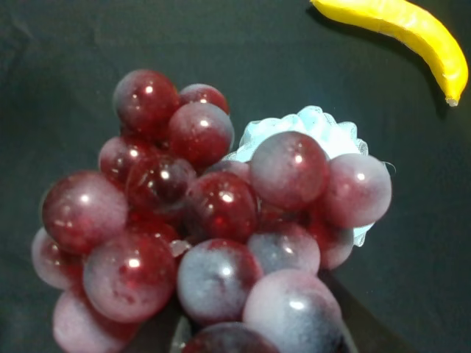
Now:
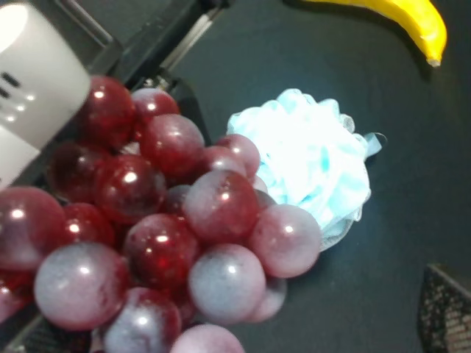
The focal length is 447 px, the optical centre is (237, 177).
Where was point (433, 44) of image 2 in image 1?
[453, 84]
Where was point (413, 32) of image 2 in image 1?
[437, 69]
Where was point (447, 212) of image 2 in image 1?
[444, 251]
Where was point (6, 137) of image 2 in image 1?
moved
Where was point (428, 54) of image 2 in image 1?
[448, 93]
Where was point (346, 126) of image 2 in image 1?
[361, 150]
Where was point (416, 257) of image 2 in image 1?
[408, 290]
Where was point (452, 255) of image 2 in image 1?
[444, 293]
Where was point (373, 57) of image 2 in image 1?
[394, 87]
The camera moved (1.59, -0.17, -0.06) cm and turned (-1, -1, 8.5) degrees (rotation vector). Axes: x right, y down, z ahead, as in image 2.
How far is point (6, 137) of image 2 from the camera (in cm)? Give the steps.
Match in image 1: it moved, so can't triangulate
Estimated depth ~ 10.2 cm
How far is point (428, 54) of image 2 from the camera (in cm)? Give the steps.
Match in image 1: (448, 93)
Lens distortion: small
Without the rotation = (448, 93) rotated by (1, 1, -8.5) degrees = (443, 53)
Shift in x = 443 - 428 = 15 px
Pixels from centre = 443 - 237 = 206 px
Depth = (focal length * move right - pixels from centre * move ahead) / shift = (447 * 1.59 - 206 * (-0.06)) / 15 = (710.73 - (-12.36)) / 15 = 723.09 / 15 = 48.2 cm
